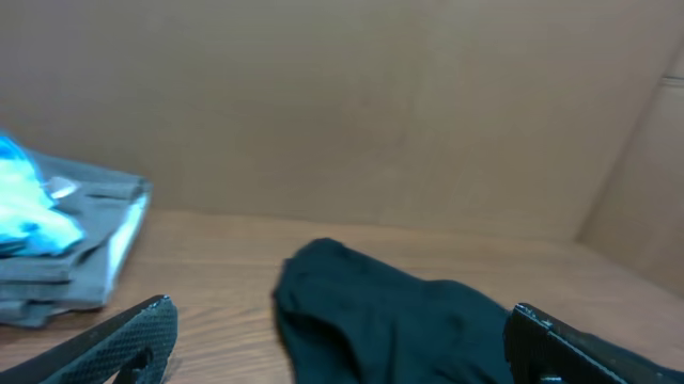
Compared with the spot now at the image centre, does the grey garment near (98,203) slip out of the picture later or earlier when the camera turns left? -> later
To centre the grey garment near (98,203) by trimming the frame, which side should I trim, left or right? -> right
